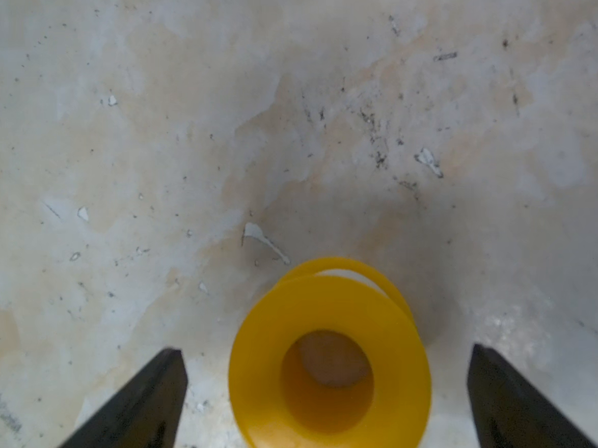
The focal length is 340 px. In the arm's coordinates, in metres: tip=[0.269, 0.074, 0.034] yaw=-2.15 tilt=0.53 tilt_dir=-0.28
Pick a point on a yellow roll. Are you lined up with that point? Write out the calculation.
Yellow roll: pixel (323, 434)
Going straight down, the gripper lands at: (327, 329)
Offset right in the image ≈ 0.002 m
Offset up in the image ≈ -0.016 m
Image right, in the arm's axes = (cos(yaw), sin(yaw)) = (cos(-2.15), sin(-2.15)) = (-0.547, -0.837)
Image up, in the arm's axes = (-sin(yaw), cos(yaw)) = (0.837, -0.547)
Move = offset right × image right + offset up × image up = 0.002 × (-0.547, -0.837) + (-0.016) × (0.837, -0.547) = (-0.014, 0.007) m
Goal = tip + move = (0.269, 0.074) + (-0.014, 0.007) = (0.255, 0.081) m
Distance to move = √((-0.014)² + 0.007²) = 0.016 m
Lined up (within 0.02 m)? 0.016 < 0.02, so yes
